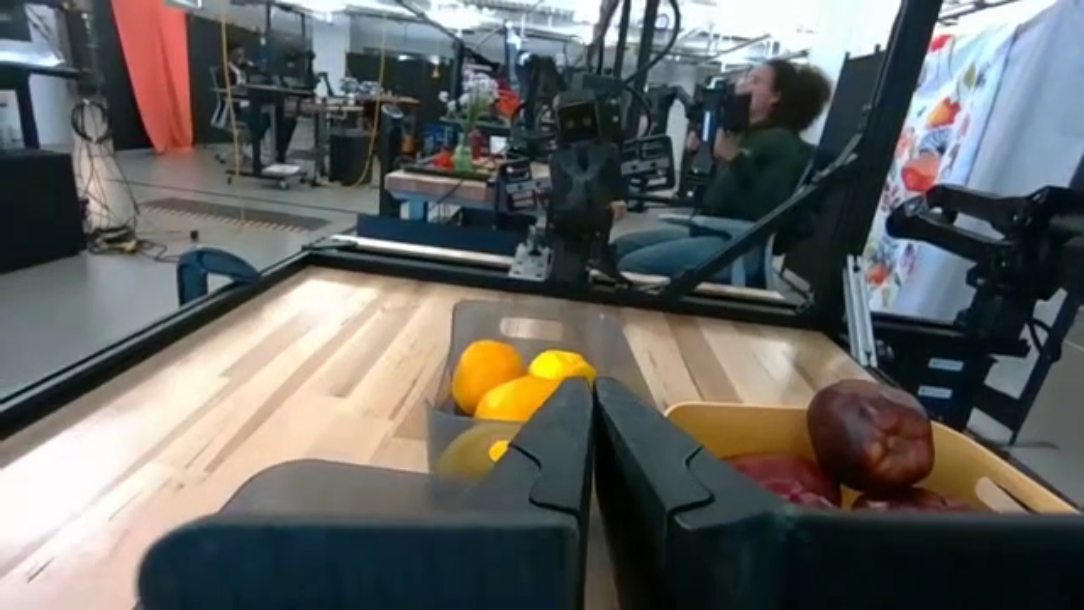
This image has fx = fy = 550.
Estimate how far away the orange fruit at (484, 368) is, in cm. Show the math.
Actual span ≈ 6.2 cm
Edges: (452, 393), (513, 347)
Apparent span = sqrt((513 - 452)^2 + (393 - 347)^2) = 76 px
Distance = focal length * actual span / apparent span = 550 * 6.2 / 76 = 44.9 cm
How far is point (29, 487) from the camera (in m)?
0.322
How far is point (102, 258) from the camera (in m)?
3.236
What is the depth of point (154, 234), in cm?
364.5
